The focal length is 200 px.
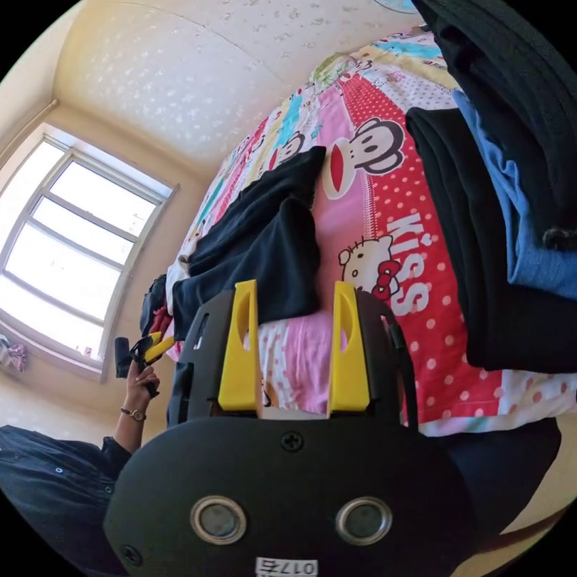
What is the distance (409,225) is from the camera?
180mm

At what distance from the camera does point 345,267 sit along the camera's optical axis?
21.7cm

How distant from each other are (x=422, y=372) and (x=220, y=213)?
85.0 centimetres

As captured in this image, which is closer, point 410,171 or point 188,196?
point 410,171

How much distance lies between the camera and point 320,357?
0.203 metres

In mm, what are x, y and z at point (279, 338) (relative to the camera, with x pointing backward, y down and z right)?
(-253, 64, -12)

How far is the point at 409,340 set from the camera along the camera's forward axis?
0.471 ft

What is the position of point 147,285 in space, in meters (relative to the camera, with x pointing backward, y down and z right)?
(-1.408, -0.022, -1.159)

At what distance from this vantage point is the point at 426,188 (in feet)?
0.591

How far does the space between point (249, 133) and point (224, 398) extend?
184.0cm

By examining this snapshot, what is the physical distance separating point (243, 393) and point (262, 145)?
103.8 cm

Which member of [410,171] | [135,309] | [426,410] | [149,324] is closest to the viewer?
[426,410]

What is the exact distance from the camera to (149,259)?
1.436m

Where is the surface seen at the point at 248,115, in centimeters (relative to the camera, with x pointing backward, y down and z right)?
(-117.8, -132.6, -30.7)

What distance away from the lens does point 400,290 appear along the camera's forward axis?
16.2 centimetres

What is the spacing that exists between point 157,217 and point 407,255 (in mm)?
1953

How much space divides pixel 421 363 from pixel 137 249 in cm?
195.2

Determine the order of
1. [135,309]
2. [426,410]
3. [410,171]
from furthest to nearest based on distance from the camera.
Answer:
1. [135,309]
2. [410,171]
3. [426,410]

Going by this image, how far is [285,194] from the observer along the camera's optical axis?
32.9cm

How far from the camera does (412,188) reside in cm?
19.4

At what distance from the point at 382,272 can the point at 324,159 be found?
0.315m

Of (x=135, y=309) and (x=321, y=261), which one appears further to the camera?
(x=135, y=309)

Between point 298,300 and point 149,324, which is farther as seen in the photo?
point 149,324
